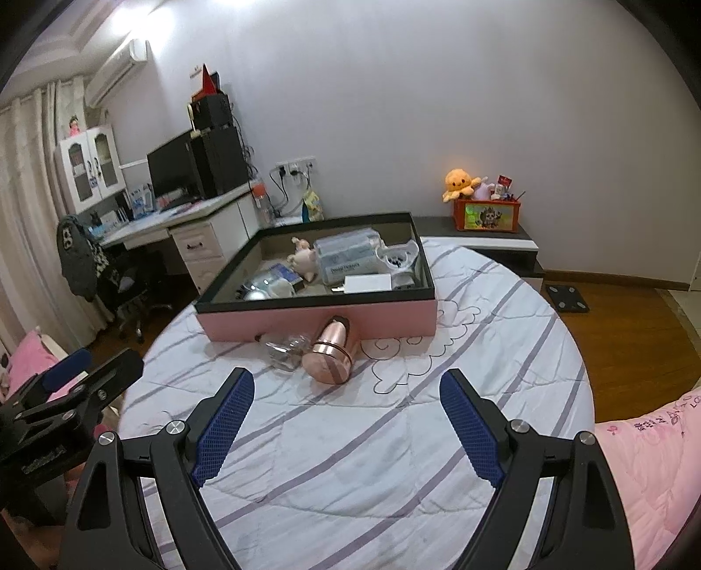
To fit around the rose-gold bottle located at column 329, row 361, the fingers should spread 1.6in.
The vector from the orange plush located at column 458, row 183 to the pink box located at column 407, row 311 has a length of 44.0in.
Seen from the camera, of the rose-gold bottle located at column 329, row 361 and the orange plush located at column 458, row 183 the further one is the orange plush.
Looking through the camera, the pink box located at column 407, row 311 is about 10.3in away.
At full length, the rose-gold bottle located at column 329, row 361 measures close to 2.5in.
